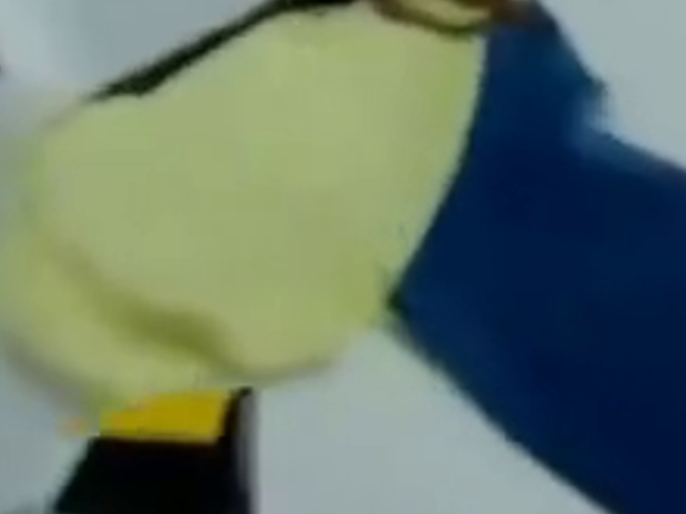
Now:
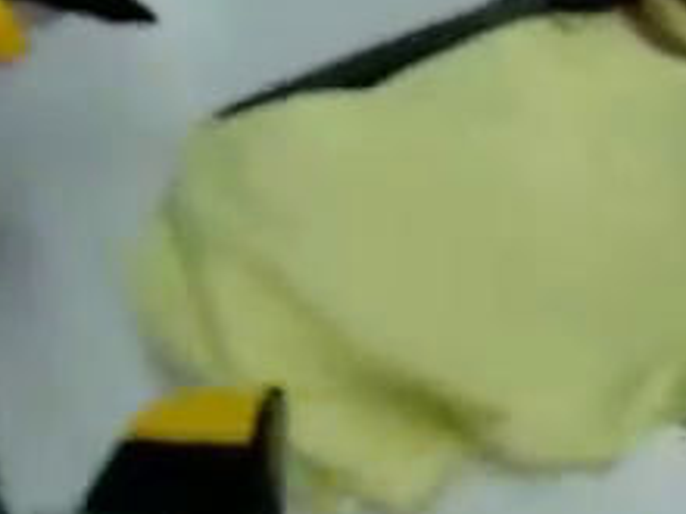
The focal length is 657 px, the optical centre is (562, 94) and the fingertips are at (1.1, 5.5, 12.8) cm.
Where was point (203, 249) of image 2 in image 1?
[35, 252]
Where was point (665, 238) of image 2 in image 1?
[377, 178]
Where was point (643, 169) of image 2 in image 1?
[365, 124]
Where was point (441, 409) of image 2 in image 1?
[193, 339]
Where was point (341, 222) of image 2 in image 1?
[117, 201]
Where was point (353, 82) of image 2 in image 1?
[136, 89]
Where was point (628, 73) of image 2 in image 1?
[364, 46]
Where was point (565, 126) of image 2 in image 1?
[305, 98]
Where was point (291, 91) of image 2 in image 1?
[87, 106]
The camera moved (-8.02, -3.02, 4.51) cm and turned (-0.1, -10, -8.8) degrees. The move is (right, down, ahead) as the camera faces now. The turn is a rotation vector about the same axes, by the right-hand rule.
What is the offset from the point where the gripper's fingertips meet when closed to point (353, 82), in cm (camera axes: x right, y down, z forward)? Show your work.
Match in image 1: (136, 89)
Lens distortion: too large to triangulate
Estimated depth ≈ 33.0 cm
Right of the camera ≈ -10.9 cm
Down from the camera ≈ -0.6 cm
From the fingertips = (right, down, depth) - fingertips = (-10.9, -0.6, 33.0) - (1.1, 5.5, 12.8) = (-12.0, -6.1, 20.2) cm
Would the fingertips close on that exact spot? no
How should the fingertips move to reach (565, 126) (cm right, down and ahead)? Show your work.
Match in image 1: (305, 98)
Lens distortion: too large to triangulate
Estimated depth ≈ 31.1 cm
Right of the camera = (x - centre x) × depth / focal length = (565 - 562) × 31.1 / 657 = 0.1 cm
Down from the camera = (y - centre y) × depth / focal length = (126 - 94) × 31.1 / 657 = 1.5 cm
From the fingertips = (right, down, depth) - fingertips = (0.1, 1.5, 31.1) - (1.1, 5.5, 12.8) = (-1.0, -4.0, 18.3) cm
Would the fingertips close on that exact spot? no
